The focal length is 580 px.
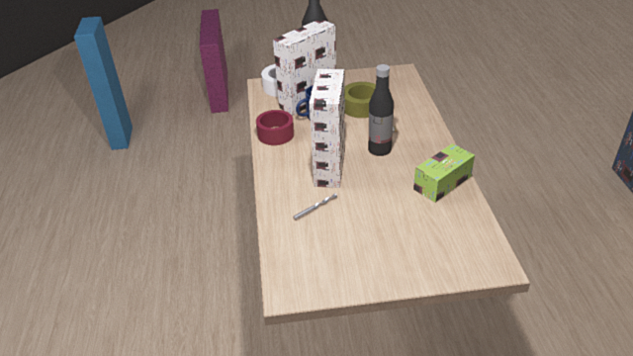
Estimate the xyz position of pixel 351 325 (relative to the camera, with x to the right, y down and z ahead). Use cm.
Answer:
(12.2, 51.2, 200.3)

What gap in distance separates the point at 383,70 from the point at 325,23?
1.105ft

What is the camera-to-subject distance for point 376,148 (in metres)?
1.45

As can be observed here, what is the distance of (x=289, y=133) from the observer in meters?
1.51

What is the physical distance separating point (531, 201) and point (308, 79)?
4.365 feet

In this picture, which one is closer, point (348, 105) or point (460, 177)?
point (460, 177)

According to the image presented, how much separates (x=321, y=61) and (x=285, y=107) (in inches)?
6.31

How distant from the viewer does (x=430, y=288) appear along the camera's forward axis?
1.12 m

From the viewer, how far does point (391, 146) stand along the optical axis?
57.67 inches

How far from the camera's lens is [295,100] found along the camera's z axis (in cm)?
160.1

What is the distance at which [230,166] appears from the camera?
2.74 m

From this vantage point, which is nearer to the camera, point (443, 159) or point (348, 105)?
point (443, 159)

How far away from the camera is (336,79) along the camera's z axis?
4.284 ft

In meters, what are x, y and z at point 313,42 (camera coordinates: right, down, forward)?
(-0.009, -0.359, 1.548)

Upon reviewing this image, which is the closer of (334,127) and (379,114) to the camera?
(334,127)

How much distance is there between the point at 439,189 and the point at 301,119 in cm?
48.0

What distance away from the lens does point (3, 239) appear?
7.902 feet
